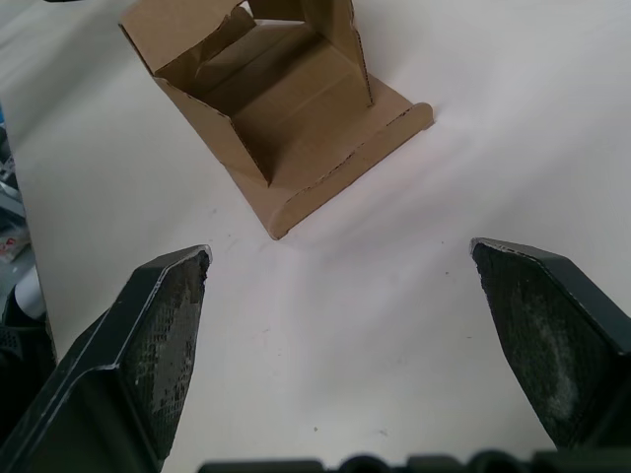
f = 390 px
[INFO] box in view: yes
